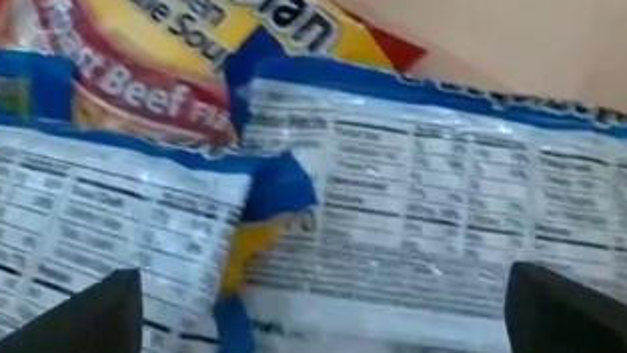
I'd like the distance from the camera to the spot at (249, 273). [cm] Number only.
17.0
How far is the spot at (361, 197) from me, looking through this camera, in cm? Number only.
17.1
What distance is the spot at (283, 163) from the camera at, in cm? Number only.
16.7
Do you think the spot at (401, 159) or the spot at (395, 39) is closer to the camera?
spot at (401, 159)
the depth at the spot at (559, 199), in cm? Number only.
16.8
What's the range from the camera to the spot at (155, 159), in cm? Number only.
15.9
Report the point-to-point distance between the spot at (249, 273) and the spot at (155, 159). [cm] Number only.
3.9
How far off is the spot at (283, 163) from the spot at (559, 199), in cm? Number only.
7.0
